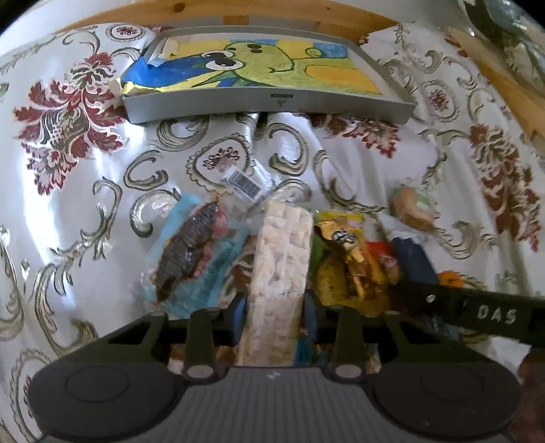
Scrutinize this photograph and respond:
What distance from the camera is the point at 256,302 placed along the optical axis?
0.143 m

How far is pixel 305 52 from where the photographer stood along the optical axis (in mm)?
358

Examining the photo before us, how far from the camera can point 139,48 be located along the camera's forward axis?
0.242 m

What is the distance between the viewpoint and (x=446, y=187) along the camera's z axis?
0.886ft

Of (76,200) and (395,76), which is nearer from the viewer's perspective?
(76,200)

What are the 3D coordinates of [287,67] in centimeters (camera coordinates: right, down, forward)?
(1.8, -25.4, 31.7)

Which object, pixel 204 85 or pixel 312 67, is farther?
pixel 312 67

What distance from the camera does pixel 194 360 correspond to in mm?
63

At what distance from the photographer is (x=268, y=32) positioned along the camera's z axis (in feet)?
1.149

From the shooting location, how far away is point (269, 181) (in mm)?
209

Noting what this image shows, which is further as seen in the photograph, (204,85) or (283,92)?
(204,85)

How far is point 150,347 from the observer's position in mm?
67

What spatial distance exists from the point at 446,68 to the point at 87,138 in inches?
20.12

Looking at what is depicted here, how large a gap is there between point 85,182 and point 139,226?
0.073 metres

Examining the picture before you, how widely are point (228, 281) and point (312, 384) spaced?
152 millimetres

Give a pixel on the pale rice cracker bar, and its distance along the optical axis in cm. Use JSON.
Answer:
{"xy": [279, 273], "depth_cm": 15.2}

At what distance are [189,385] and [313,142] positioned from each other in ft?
0.768

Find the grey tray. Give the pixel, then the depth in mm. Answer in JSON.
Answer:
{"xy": [273, 102], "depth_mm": 240}

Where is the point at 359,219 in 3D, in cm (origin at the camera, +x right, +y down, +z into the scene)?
(8.5, -1.7, 24.2)
